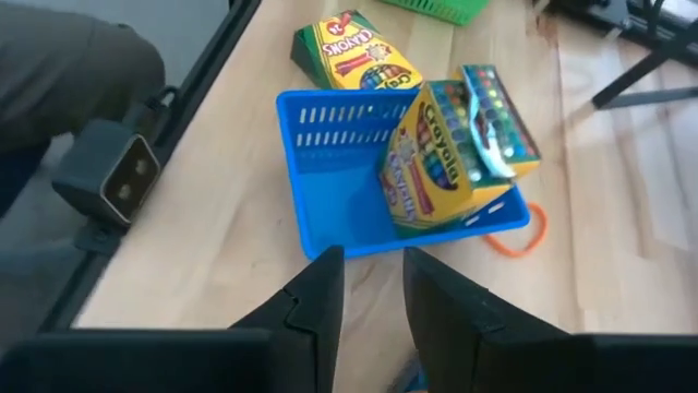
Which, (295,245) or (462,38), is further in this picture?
(462,38)

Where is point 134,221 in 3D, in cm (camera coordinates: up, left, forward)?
(-1.5, 13.7, 22.8)

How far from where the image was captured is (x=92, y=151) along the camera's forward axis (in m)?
0.186

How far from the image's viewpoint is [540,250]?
0.974 feet

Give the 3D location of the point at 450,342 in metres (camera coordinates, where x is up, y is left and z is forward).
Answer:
(-0.029, -0.021, 0.070)

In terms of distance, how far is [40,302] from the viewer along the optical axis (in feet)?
0.657

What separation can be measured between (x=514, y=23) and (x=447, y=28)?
0.103 metres

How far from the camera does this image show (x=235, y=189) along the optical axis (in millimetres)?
254

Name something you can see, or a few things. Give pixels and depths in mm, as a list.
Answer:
- slotted blue plastic tray (360, 207): 271 mm

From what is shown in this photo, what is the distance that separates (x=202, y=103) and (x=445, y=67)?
24.1cm

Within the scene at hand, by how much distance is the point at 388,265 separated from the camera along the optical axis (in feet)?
0.846

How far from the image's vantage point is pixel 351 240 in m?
0.257

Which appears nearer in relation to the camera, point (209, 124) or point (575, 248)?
point (209, 124)

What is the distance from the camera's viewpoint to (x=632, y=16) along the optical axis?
0.468 metres

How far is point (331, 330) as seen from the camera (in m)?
0.076

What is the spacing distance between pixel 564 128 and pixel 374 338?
30.3cm

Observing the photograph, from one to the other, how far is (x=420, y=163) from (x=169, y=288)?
0.174 metres

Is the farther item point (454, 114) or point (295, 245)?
point (295, 245)
